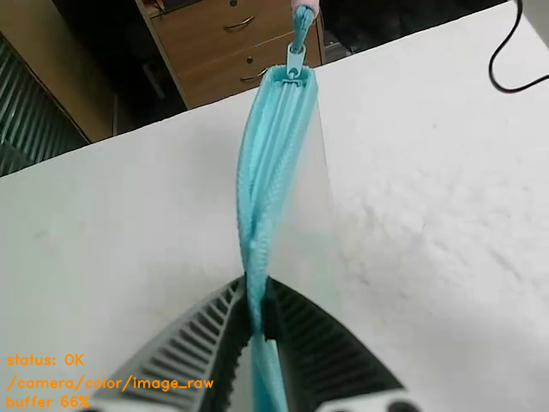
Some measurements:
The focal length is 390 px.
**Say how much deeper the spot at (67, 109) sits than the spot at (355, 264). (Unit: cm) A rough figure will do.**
76

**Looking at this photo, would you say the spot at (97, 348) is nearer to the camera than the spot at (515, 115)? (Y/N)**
Y

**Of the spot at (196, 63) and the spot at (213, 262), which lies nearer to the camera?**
spot at (213, 262)

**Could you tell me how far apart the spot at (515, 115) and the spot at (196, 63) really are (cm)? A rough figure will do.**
104

